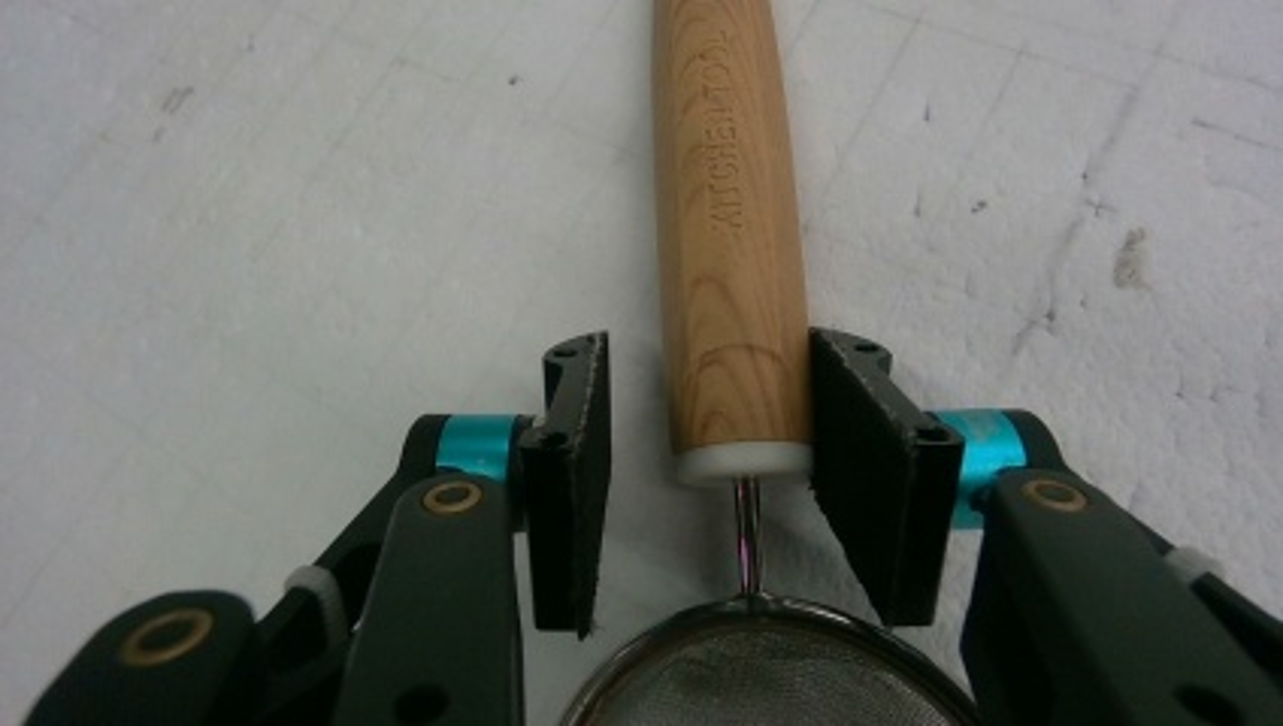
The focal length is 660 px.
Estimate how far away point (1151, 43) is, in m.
0.115
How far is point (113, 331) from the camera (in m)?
0.138
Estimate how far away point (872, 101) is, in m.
0.121
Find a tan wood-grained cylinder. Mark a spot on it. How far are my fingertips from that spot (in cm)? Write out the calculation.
Where the fingertips would meet: pixel (693, 400), depth: about 11.2 cm
Tan wood-grained cylinder: pixel (733, 282), depth: about 8.6 cm
Ahead = object depth - fingertip depth = 8.6 - 11.2 = -2.6 cm
Right of the fingertips: about 0.3 cm
Down from the fingertips: about -1.7 cm
Straight-line distance = sqrt(ahead^2 + right^2 + down^2) = sqrt((-2.6)^2 + 0.3^2 + (-1.7)^2) = 3.1 cm
